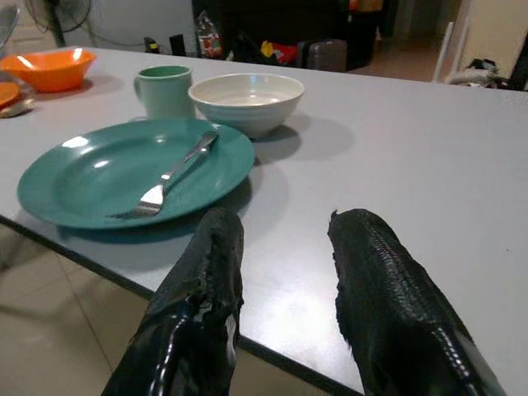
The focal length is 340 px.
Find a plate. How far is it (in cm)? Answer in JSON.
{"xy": [91, 177], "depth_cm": 36.5}
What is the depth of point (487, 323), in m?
0.209
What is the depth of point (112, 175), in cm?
36.9
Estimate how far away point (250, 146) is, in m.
0.355
